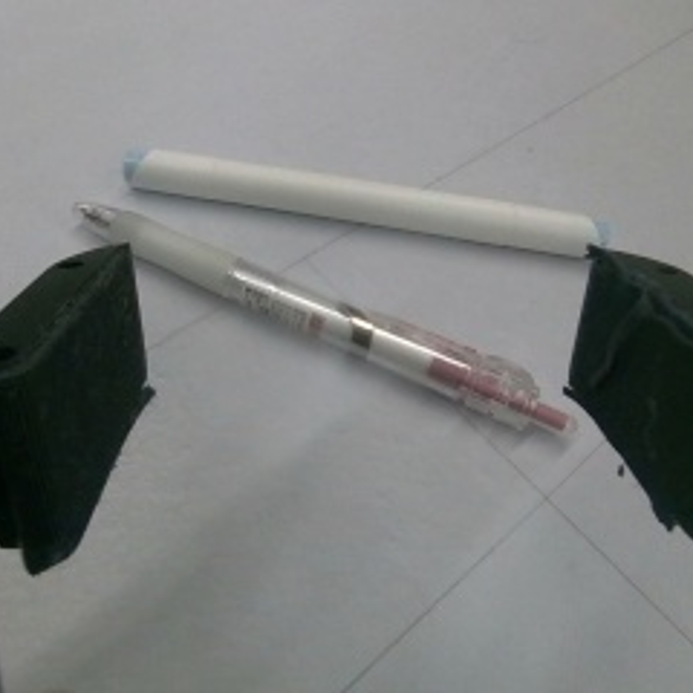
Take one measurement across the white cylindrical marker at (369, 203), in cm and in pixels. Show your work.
True size ≈ 14.4 cm
Endpoints: (125, 166), (601, 239)
Size in the image = sqrt((601 - 125)^2 + (239 - 166)^2) = 482 px
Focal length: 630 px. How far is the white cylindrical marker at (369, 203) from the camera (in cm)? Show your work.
Depth = focal length * true size / size in the image = 630 * 14.4 / 482 = 18.8 cm
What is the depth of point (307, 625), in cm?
13.1
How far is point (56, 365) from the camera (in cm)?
7.9
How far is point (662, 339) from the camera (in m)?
0.088
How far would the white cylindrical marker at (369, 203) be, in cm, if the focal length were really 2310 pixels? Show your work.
Depth = focal length * true size / size in the image = 2310 * 14.4 / 482 = 69.0 cm
